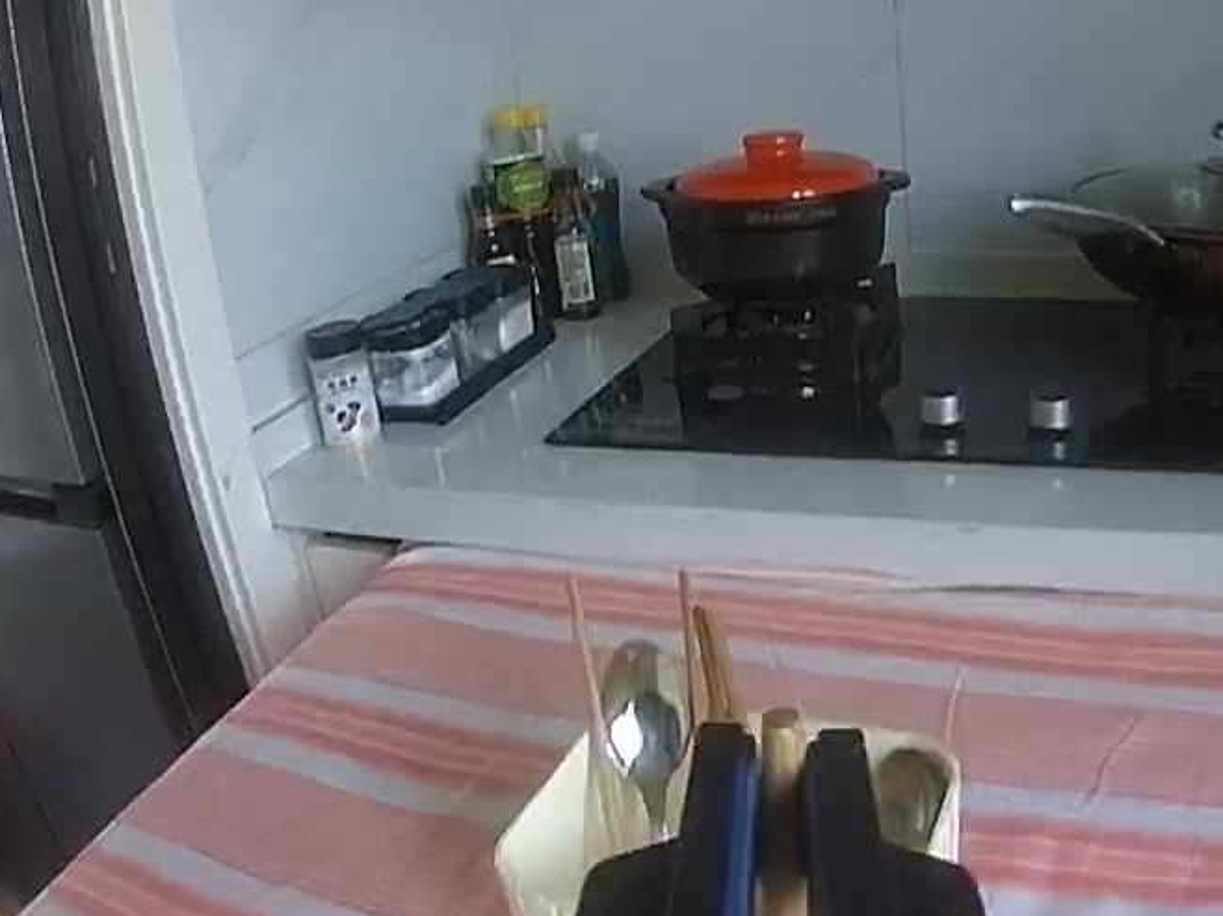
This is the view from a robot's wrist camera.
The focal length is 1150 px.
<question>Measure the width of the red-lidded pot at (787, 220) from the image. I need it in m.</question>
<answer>That'd be about 0.203m.</answer>
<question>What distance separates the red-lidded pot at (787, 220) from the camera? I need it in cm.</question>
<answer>Somewhere near 97.7cm.</answer>
